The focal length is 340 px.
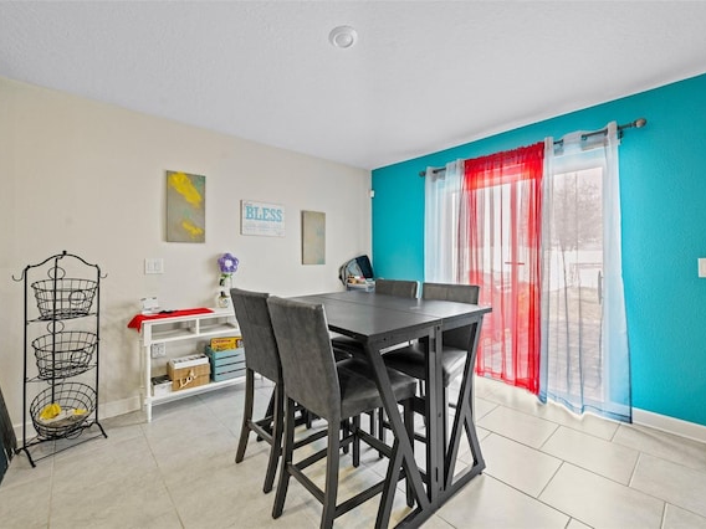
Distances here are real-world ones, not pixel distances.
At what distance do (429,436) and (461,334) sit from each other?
77 cm

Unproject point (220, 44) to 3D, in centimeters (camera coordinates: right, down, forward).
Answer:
(-74, -124, 193)

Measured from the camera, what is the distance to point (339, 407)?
54.0 inches

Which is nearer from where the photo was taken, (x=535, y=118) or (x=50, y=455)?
(x=50, y=455)

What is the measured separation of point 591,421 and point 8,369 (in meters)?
4.06

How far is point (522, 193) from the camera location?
2925 millimetres

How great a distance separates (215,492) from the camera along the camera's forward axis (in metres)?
1.76

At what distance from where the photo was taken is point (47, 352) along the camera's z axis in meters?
2.39

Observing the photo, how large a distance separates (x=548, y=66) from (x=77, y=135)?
328 cm

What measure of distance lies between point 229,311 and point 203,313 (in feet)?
0.71

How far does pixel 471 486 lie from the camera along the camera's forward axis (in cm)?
176

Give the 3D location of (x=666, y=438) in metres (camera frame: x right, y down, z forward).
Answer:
(2.08, 1.16, 2.16)

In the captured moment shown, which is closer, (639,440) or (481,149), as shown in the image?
(639,440)

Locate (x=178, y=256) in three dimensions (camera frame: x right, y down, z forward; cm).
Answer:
(-151, -7, 301)

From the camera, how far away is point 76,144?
8.35 feet

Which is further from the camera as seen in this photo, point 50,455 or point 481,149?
point 481,149

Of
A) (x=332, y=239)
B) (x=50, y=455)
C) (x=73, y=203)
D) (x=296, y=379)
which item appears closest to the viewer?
(x=296, y=379)

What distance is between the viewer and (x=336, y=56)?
2015mm

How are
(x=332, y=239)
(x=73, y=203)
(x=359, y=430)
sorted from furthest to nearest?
(x=332, y=239) → (x=73, y=203) → (x=359, y=430)

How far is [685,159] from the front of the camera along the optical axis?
217 cm

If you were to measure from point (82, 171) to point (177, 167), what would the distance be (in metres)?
0.65

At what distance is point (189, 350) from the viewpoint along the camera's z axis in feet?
10.0

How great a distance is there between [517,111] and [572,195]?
81cm
